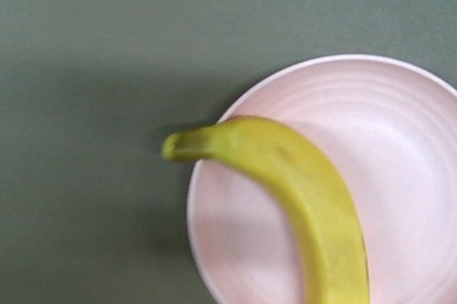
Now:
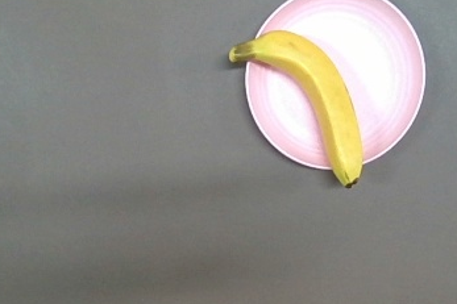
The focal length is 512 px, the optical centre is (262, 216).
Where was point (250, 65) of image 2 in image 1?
[204, 163]
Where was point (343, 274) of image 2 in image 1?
out of view
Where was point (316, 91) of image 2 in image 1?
[310, 240]
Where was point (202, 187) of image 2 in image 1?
out of view
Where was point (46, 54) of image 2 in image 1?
out of view
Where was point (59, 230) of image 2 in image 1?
out of view
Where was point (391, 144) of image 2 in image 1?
out of view
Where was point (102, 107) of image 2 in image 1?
out of view
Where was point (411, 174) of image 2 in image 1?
out of view
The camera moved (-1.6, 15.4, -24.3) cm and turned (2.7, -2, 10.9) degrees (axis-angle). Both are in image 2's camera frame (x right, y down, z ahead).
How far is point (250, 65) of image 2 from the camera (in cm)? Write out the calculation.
Same point in image 1: (204, 163)
Lens distortion: small
Without the rotation = (204, 163) rotated by (-2.7, 2, -10.9) degrees = (215, 197)
Shift in y = 197 - 65 = 132 px
Pixels from centre = 197 - 216 = -19 px
Depth = (focal length * move down - pixels from centre * move ahead) / shift = (512 * 15.4 - (-19) * (-24.3)) / 132 = (7884.8 - 461.7) / 132 = 7423.1 / 132 = 56.2 cm
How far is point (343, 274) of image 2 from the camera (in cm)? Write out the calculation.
Same point in image 1: out of view, so can't triangulate
Estimated depth: about 63.1 cm
